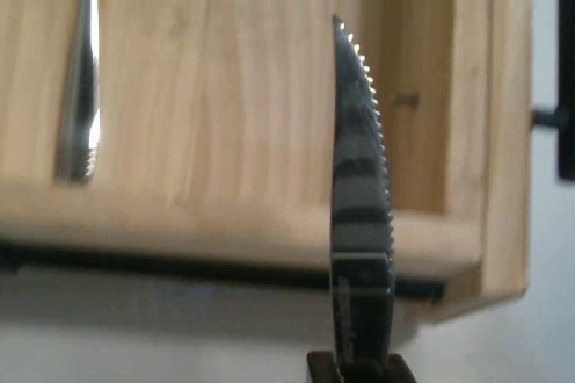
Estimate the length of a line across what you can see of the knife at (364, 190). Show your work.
Physical size ≈ 1.3 cm
Edges: (332, 190), (388, 190)
Size in pixels = 388 - 332 = 56 px
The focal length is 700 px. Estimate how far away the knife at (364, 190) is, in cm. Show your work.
Depth = focal length * physical size / size in pixels = 700 * 1.3 / 56 = 16.2 cm
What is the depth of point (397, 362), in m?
0.174
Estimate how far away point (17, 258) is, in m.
0.337
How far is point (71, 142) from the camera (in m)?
0.368
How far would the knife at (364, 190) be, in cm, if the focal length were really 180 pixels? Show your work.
Depth = focal length * physical size / size in pixels = 180 * 1.3 / 56 = 4.2 cm
